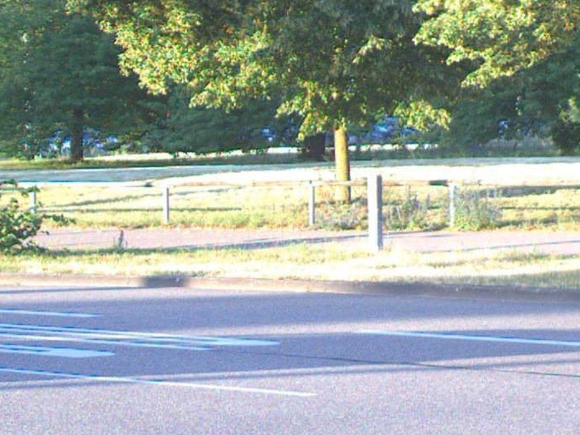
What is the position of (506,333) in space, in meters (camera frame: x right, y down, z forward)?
(1.67, 0.89, 22.06)

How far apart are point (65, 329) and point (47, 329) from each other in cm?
15

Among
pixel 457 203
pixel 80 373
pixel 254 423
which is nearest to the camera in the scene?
pixel 254 423

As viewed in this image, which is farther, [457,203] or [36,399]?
[457,203]

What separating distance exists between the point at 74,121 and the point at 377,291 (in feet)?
173

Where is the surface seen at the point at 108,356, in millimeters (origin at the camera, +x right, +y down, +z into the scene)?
(-1257, 952, 19751)

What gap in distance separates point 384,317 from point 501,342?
107 inches

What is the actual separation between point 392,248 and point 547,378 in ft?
51.0

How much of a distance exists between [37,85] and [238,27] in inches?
1763

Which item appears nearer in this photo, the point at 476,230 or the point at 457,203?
the point at 476,230

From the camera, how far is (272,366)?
18.8 m

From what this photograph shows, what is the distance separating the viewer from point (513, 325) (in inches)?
895

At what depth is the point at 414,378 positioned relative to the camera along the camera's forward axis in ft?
58.4

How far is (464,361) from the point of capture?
1936cm

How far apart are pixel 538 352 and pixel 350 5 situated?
19097mm

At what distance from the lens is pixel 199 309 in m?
25.1

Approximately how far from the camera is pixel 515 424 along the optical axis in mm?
15114

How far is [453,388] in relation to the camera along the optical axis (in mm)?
17179

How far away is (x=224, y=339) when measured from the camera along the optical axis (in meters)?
21.5

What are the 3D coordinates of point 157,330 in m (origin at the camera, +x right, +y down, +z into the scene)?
(-1.04, 0.88, 22.44)

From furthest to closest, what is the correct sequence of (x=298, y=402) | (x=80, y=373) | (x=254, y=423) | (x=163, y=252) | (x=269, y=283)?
1. (x=163, y=252)
2. (x=269, y=283)
3. (x=80, y=373)
4. (x=298, y=402)
5. (x=254, y=423)

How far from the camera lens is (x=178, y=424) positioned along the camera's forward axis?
48.8 ft
